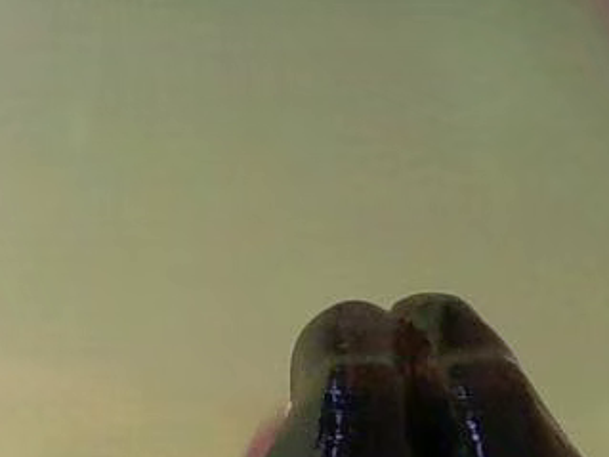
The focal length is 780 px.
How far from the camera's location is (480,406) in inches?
2.65

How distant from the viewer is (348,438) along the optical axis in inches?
2.56

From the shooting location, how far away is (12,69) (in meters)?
0.187

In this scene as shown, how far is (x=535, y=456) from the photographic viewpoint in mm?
63

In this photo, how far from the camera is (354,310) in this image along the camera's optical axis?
0.088 m

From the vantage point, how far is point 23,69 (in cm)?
18.7

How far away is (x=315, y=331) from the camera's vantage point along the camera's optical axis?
0.088 m

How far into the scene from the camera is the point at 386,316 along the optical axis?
0.285ft

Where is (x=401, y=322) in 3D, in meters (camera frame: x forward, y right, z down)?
(0.087, 0.011, 0.011)

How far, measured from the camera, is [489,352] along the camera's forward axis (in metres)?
0.076
